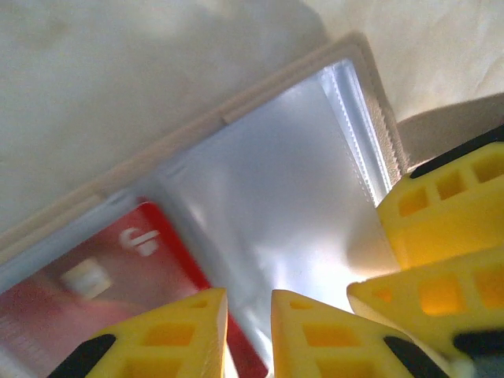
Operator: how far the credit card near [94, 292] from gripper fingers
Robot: 4.9 centimetres.
